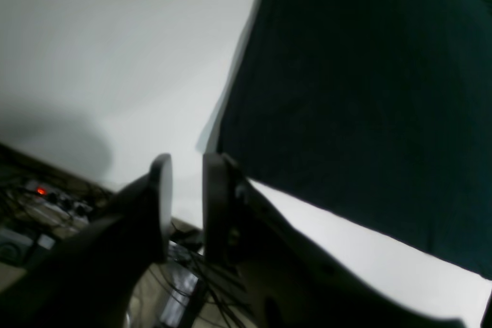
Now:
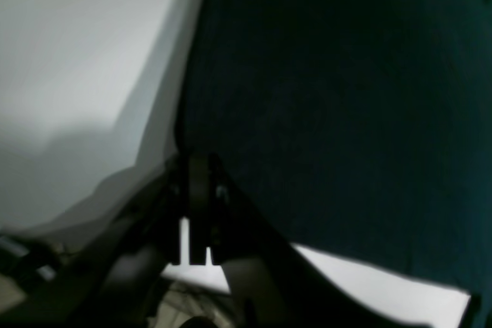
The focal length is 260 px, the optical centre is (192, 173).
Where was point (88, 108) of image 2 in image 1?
[169, 125]
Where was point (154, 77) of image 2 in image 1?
[209, 105]
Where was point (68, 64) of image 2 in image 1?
[158, 99]
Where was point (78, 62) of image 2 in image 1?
[163, 98]
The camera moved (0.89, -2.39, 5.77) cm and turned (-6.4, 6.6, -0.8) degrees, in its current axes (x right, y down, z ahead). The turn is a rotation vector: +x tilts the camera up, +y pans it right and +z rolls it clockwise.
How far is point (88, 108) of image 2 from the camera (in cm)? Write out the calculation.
Match in image 1: (169, 125)
Lens distortion: small
With the camera's turn undone = (169, 125) rotated by (6.4, -6.6, 0.8) degrees = (138, 93)
Disparity in x = 138 - 88 = 50 px
Pixels from centre = 138 - 192 = -54 px
Depth = (focal length × move right - pixels from centre × move ahead) / disparity = (260 × 0.89 - (-54) × 5.77) / 50 = (231.4 - (-311.58)) / 50 = 542.98 / 50 = 10.9 cm
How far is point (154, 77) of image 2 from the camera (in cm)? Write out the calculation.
Match in image 1: (209, 105)
Lens distortion: small
With the camera's turn undone = (209, 105) rotated by (6.4, -6.6, 0.8) degrees = (180, 73)
Disparity in x = 180 - 154 = 26 px
Pixels from centre = 180 - 192 = -12 px
Depth = (focal length × move right - pixels from centre × move ahead) / disparity = (260 × 0.89 - (-12) × 5.77) / 26 = (231.4 - (-69.24)) / 26 = 300.64 / 26 = 11.6 cm
